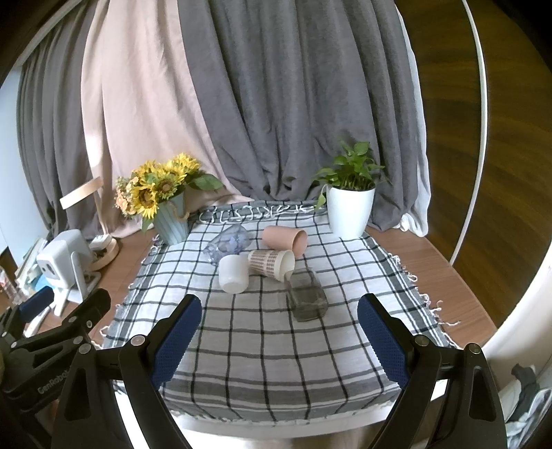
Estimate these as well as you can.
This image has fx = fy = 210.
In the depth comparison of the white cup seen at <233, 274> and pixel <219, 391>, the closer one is pixel <219, 391>.
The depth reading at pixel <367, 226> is twenty-six inches.
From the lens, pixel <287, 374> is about eleven inches away.
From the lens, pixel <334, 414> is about ten inches away.
